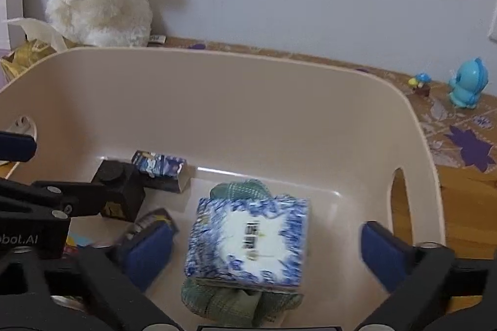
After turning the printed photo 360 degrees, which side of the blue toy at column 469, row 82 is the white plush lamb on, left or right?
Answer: Left
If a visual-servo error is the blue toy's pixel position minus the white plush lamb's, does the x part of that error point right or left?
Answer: Right
